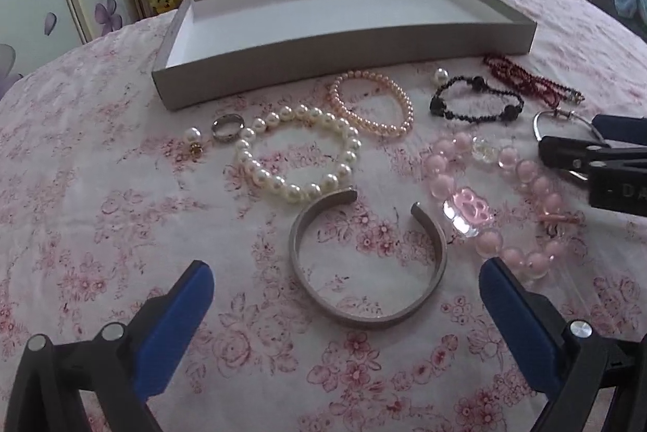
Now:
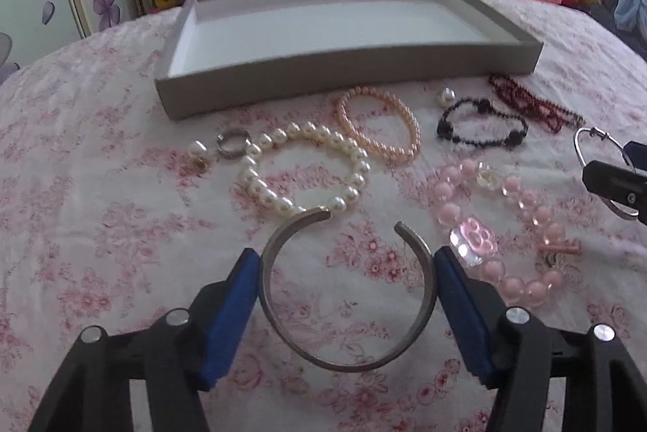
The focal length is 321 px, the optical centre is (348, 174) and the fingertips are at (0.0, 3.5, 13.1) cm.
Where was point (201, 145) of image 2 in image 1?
[196, 131]
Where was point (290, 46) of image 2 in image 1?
[285, 34]
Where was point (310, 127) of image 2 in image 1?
[302, 109]
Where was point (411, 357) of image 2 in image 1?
[405, 333]
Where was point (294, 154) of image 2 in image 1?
[287, 135]
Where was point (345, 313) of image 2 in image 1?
[336, 287]
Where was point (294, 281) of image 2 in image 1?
[284, 256]
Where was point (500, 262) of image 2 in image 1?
[497, 233]
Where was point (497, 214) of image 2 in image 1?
[493, 187]
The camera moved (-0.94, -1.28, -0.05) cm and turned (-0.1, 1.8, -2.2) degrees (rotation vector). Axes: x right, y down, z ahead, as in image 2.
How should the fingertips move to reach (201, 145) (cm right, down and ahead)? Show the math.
Match in image 1: (196, 131)
Lens distortion: too large to triangulate
Depth: about 17.5 cm
Right of the camera: about -8.7 cm
Down from the camera: about -1.7 cm
Offset = (right, down, depth) - fingertips = (-8.7, -1.7, 17.5) - (0.0, 3.5, 13.1) = (-8.7, -5.2, 4.4) cm
Between the fingers? no
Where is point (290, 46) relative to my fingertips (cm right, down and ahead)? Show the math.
Match in image 1: (285, 34)
Lens distortion: too large to triangulate
Depth: about 26.8 cm
Right of the camera: about -5.2 cm
Down from the camera: about -11.4 cm
Offset = (right, down, depth) - fingertips = (-5.2, -11.4, 26.8) - (0.0, 3.5, 13.1) = (-5.2, -14.9, 13.7) cm
Between the fingers? no
